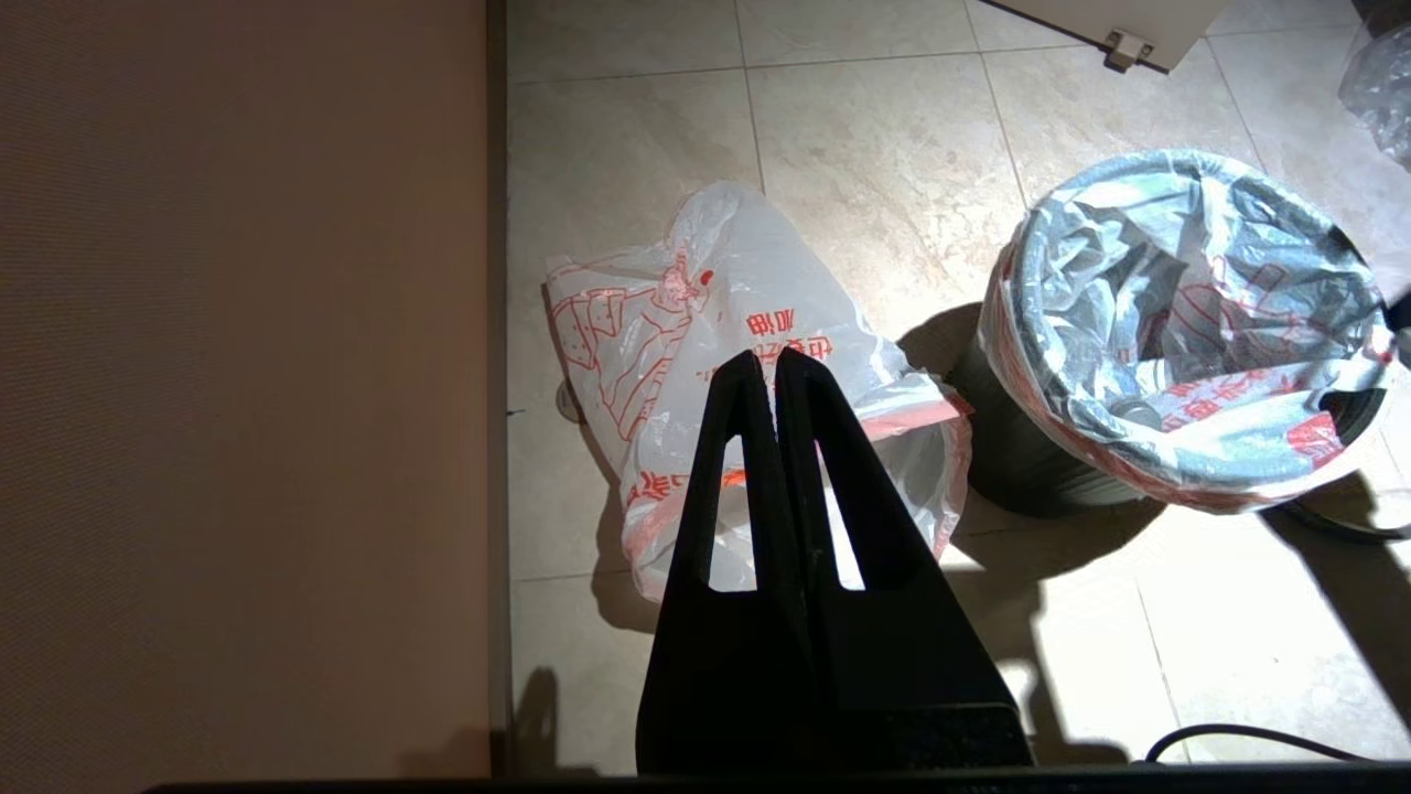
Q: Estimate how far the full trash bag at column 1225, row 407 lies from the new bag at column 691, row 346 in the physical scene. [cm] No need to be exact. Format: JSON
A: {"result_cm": 37}
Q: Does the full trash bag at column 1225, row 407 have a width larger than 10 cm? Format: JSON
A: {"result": true}
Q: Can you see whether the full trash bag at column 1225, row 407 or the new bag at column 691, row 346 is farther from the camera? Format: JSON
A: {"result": "new bag"}
